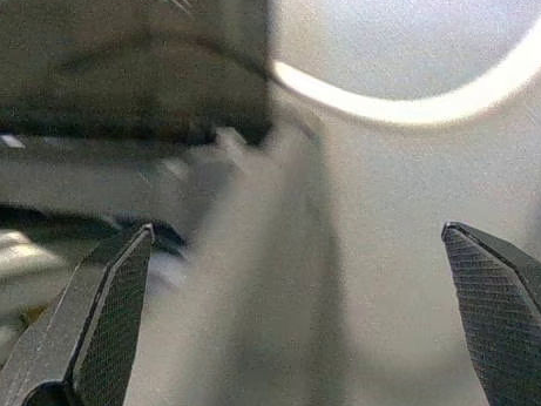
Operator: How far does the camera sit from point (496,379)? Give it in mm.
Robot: 94 mm
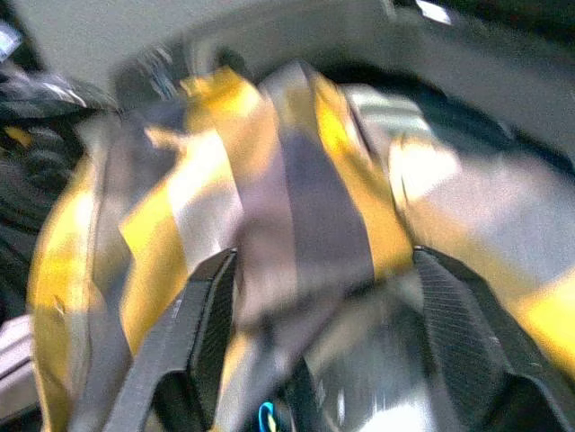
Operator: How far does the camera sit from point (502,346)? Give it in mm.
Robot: 72 mm
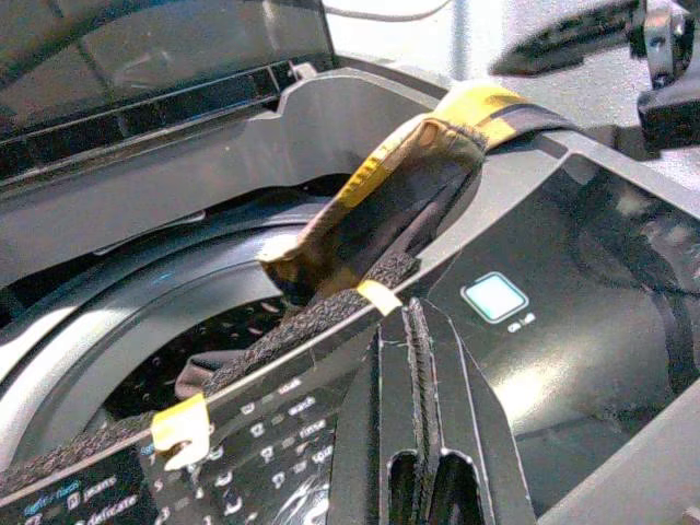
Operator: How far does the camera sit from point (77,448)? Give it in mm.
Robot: 116 mm
